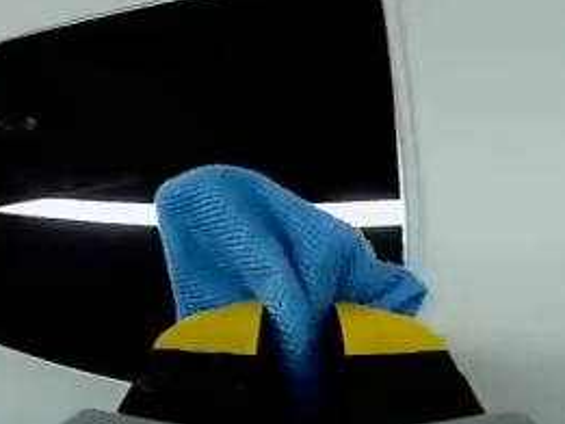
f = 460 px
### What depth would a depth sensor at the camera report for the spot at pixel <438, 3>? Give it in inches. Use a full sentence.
Relative to the camera, the spot at pixel <438, 3> sits at a depth of 5.8in.

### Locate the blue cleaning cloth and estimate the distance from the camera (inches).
<273, 258>, 4.4in

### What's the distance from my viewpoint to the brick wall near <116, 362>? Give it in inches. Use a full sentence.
This photo doesn't show any brick wall.

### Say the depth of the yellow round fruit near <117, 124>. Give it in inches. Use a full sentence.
I don't see the yellow round fruit anywhere in the frame.

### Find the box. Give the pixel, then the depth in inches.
I don't see any box in this image.

